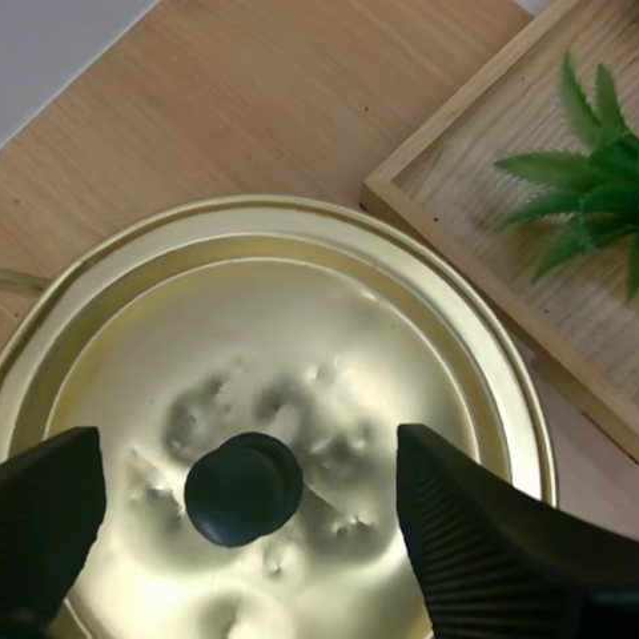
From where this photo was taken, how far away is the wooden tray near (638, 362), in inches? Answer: I'd say 8.2 inches.
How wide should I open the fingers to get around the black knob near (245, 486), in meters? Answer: roughly 0.032 meters
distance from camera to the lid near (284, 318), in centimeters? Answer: About 15.8 centimeters.
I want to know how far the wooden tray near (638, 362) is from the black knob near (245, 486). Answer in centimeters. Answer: About 17.4 centimeters.
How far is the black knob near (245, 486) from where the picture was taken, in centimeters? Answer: The depth is 12.2 centimeters.
